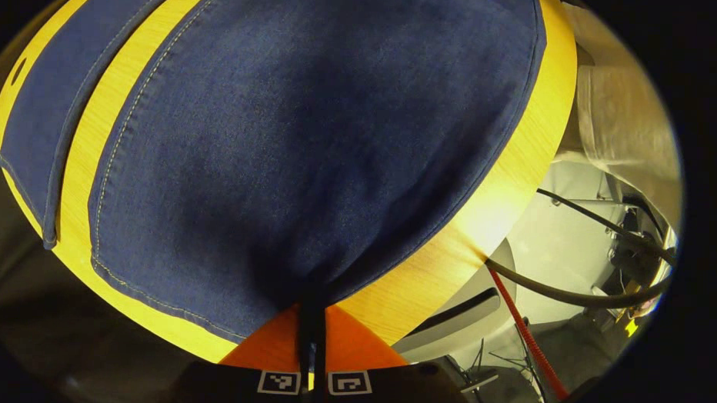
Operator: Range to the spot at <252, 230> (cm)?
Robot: ~11.6 cm
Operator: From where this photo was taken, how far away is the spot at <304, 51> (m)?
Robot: ~0.095 m
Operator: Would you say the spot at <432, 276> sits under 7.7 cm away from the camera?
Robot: nope
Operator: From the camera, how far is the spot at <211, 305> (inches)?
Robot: ~4.9 in
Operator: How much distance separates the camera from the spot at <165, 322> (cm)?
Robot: ~12.8 cm
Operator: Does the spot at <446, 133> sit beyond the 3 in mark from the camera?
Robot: yep
